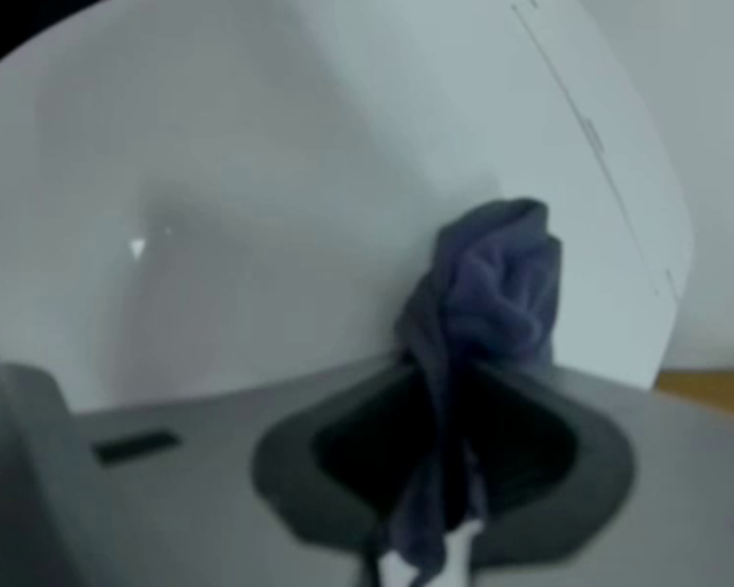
The 3D distance between the surface at x=713, y=124 and the cloth at pixel x=490, y=274 comes to 50.5 centimetres.
Relative to the camera, the cloth at pixel x=490, y=274 sits at a depth of 10.7 centimetres.
Along the camera's viewing axis, the surface at x=415, y=167 is 12.2 centimetres out.
The estimated distance from the surface at x=656, y=179 to the surface at x=243, y=274 is 38.3 centimetres.
